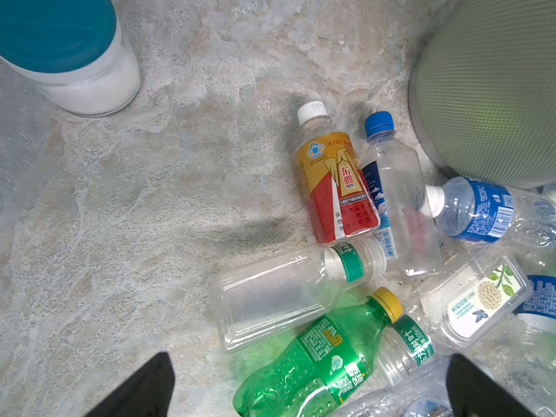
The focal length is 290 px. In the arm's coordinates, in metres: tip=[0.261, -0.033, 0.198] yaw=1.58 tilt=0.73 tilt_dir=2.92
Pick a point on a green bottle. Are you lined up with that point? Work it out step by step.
Green bottle: at (302, 386)
Where the gripper would land if lowered straight down: (272, 316)
Gap right in the image ≈ 0.026 m
Gap up in the image ≈ -0.050 m
Image right, in the arm's axes = (cos(yaw), sin(yaw)) = (cos(1.58), sin(1.58)) = (-0.009, 1.000)
Image up, in the arm's axes = (-sin(yaw), cos(yaw)) = (-1.000, -0.009)
Move = gap right × image right + gap up × image up = 0.026 × (-0.009, 1.000) + (-0.050) × (-1.000, -0.009) = (0.050, 0.026) m
New position = tip + move = (0.261, -0.033) + (0.050, 0.026) = (0.311, -0.007) m
Length of the move = √(0.050² + 0.026²) = 0.056 m
Lined up (within 0.02 m)? 0.056 ≥ 0.02, so no
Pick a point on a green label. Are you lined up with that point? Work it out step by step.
Green label: at (336, 359)
Where the gripper would land if lowered straight down: (272, 316)
Gap right in the image ≈ 0.052 m
Gap up in the image ≈ -0.032 m
Image right, in the arm's axes = (cos(yaw), sin(yaw)) = (cos(1.58), sin(1.58)) = (-0.009, 1.000)
Image up, in the arm's axes = (-sin(yaw), cos(yaw)) = (-1.000, -0.009)
Move = gap right × image right + gap up × image up = 0.052 × (-0.009, 1.000) + (-0.032) × (-1.000, -0.009) = (0.032, 0.052) m
New position = tip + move = (0.261, -0.033) + (0.032, 0.052) = (0.293, 0.019) m
Length of the move = √(0.032² + 0.052²) = 0.061 m
Lined up (within 0.02 m)? 0.061 ≥ 0.02, so no
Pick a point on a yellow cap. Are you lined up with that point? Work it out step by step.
Yellow cap: at (384, 297)
Where the gripper would land if lowered straight down: (272, 316)
Gap right in the image ≈ 0.105 m
Gap up in the image ≈ 0.009 m
Image right, in the arm's axes = (cos(yaw), sin(yaw)) = (cos(1.58), sin(1.58)) = (-0.009, 1.000)
Image up, in the arm's axes = (-sin(yaw), cos(yaw)) = (-1.000, -0.009)
Move = gap right × image right + gap up × image up = 0.105 × (-0.009, 1.000) + 0.009 × (-1.000, -0.009) = (-0.010, 0.105) m
New position = tip + move = (0.261, -0.033) + (-0.010, 0.105) = (0.251, 0.072) m
Length of the move = √((-0.010)² + 0.105²) = 0.105 m
Lined up (within 0.02 m)? 0.105 ≥ 0.02, so no
